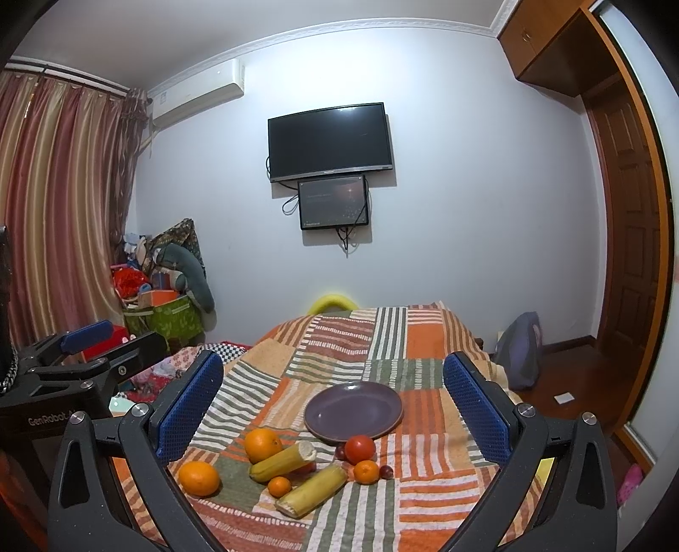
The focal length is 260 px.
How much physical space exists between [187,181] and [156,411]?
2.006 metres

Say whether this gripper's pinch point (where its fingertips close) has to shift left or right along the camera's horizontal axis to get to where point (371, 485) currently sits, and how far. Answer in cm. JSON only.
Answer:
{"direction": "right", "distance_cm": 5.4}

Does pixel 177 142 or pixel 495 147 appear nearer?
pixel 495 147

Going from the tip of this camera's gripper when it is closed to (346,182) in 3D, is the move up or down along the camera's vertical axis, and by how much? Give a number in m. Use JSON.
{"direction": "up", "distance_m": 0.581}

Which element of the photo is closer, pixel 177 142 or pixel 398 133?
pixel 398 133

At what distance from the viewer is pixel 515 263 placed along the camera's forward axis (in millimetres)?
1359

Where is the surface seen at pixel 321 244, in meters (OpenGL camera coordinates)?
(-0.063, 0.217, -1.549)

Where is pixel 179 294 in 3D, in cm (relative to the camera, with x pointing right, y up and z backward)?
(-102.8, -9.1, -155.8)

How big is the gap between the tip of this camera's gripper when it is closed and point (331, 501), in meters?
0.289

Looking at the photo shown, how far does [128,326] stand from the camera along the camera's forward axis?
135.8 centimetres

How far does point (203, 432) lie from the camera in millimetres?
414

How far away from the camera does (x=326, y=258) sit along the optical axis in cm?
155.9

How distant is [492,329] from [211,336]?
1.988m

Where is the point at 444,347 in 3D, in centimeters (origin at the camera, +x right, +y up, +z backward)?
(31.5, -18.6, -67.2)

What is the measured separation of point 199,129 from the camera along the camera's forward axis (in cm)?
153.9

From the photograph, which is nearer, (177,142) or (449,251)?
(449,251)

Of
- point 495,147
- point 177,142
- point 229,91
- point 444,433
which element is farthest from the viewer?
point 177,142

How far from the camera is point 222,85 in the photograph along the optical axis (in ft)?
4.322

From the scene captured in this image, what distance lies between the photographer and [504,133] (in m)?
1.209

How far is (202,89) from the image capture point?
1341mm

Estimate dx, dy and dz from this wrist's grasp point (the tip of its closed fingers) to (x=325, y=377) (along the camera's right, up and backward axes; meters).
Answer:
(-0.016, -0.209, -0.513)

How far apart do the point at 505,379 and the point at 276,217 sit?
145.0 cm

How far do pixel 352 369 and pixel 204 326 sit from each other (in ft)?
5.015

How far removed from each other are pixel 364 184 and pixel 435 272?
0.649m

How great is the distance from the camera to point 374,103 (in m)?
1.260

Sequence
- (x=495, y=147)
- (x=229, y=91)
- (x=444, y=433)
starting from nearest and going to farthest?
1. (x=444, y=433)
2. (x=495, y=147)
3. (x=229, y=91)

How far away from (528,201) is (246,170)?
1.836 meters
